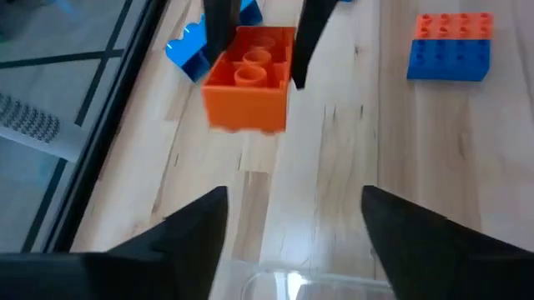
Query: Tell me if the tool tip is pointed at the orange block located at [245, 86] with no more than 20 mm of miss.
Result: no
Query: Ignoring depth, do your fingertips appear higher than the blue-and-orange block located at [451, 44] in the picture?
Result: No.
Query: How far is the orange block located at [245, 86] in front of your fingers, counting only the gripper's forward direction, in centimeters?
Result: 1.1 cm along the approach axis.
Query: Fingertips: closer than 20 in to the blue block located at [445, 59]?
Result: yes
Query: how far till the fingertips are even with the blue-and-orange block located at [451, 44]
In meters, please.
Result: 0.169 m forward.
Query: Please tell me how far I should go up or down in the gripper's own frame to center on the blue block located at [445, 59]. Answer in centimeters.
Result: The up/down offset of the blue block located at [445, 59] from the tool axis, in the tool frame, is 5.2 cm up.
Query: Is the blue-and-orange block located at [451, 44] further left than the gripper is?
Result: no
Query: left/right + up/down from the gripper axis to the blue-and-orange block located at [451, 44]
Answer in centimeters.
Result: It's 15.7 cm right and 6.5 cm up in the gripper's frame.
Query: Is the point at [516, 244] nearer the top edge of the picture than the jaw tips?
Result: No.
